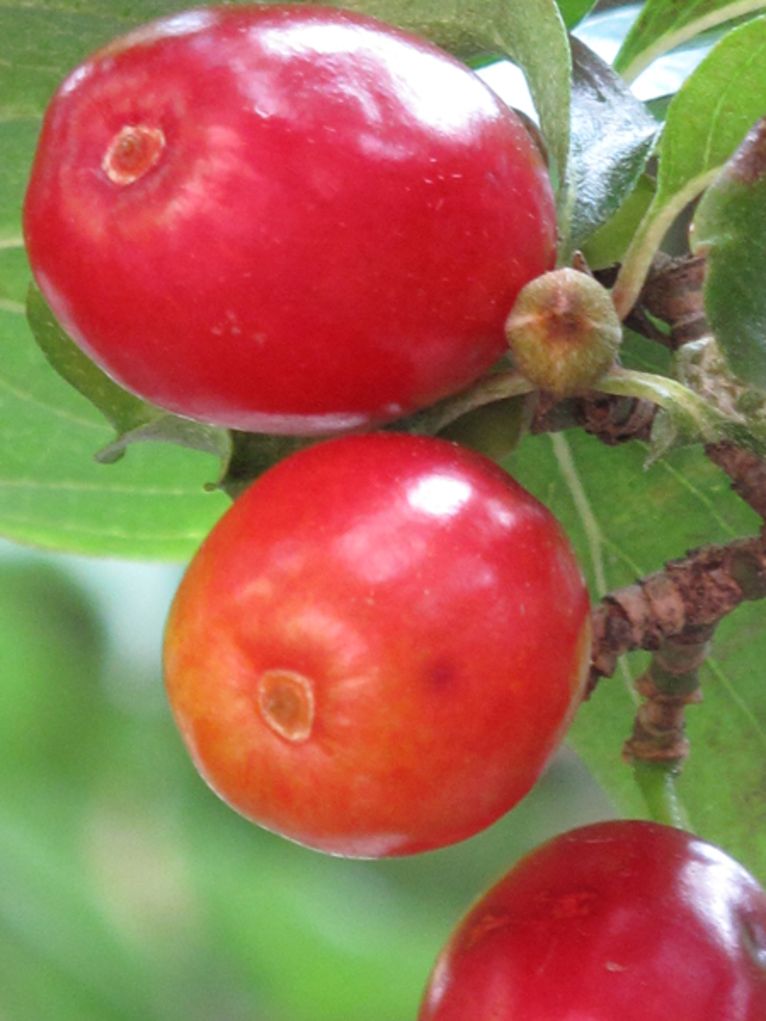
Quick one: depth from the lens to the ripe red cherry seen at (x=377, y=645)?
5.5 cm

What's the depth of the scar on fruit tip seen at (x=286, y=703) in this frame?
5.6 cm

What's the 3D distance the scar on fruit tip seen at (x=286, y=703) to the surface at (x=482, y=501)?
0.9 cm

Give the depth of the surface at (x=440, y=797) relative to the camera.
5.7 cm

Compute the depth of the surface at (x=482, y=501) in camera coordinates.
5.9 cm

